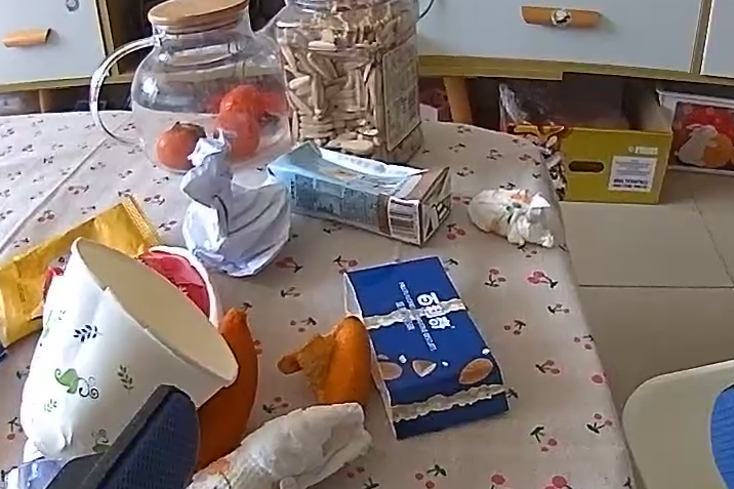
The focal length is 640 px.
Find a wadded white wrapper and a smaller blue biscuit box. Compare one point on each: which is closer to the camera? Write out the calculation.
Wadded white wrapper: pixel (275, 472), depth ≈ 22.6 cm
Smaller blue biscuit box: pixel (429, 343), depth ≈ 30.8 cm
Comparison: 22.6 < 30.8
Answer: wadded white wrapper
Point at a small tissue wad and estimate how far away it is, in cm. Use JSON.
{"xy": [511, 213], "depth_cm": 41.1}
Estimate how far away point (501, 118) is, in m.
1.063
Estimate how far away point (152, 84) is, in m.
0.457
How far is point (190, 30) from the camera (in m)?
0.440
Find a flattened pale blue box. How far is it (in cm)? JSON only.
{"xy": [357, 188], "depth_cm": 39.9}
